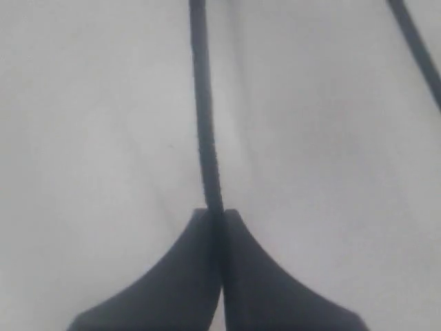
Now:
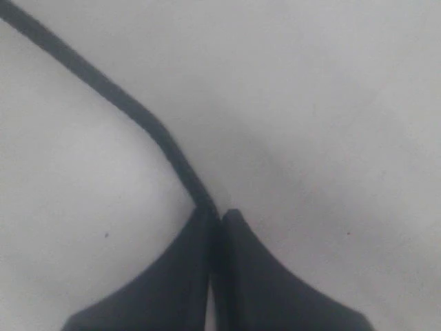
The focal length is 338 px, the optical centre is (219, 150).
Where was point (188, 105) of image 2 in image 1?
out of view
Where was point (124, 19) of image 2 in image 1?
out of view
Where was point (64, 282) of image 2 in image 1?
[376, 169]
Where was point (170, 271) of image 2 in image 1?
on the gripper
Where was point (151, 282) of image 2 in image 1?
on the gripper
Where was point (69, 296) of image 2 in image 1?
[376, 178]
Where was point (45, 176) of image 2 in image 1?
[388, 95]
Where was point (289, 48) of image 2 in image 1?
out of view
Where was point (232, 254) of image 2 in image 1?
on the gripper
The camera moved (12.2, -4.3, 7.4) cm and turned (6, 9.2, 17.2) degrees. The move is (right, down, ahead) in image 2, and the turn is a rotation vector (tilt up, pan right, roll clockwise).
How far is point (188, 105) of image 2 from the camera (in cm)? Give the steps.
In image 1: out of view, so can't triangulate
Depth ≈ 13.6 cm
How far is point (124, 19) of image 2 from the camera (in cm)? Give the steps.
In image 1: out of view, so can't triangulate
Depth ≈ 13.5 cm
